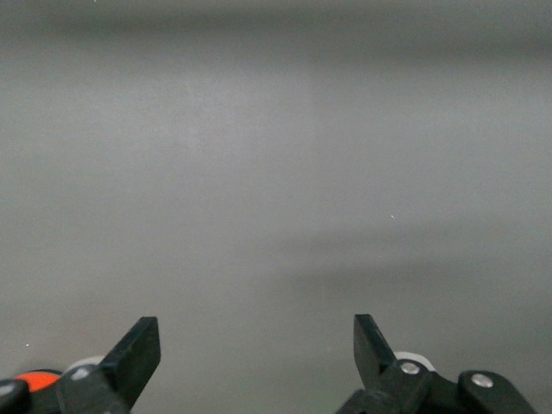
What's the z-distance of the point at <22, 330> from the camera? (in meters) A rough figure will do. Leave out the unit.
0.61

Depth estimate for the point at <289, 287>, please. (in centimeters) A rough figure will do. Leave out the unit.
62

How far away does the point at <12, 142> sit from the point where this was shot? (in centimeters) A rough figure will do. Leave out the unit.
56

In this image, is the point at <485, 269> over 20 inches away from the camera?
Yes.

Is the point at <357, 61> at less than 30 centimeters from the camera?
No.

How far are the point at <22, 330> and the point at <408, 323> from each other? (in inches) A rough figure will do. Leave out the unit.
29

